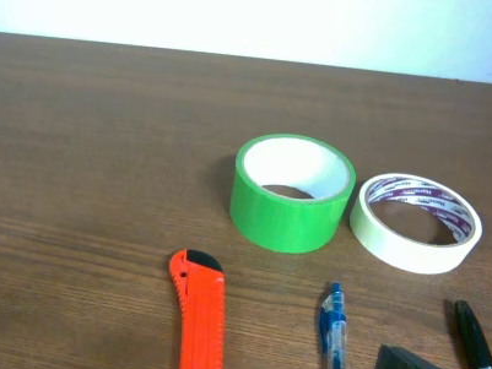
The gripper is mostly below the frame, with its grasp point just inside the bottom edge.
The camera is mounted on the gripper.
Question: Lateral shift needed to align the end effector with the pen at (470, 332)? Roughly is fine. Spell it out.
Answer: Right one hundred seventy-eight millimetres

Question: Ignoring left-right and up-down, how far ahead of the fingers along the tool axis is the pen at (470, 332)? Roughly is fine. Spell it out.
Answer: One hundred twenty-seven millimetres

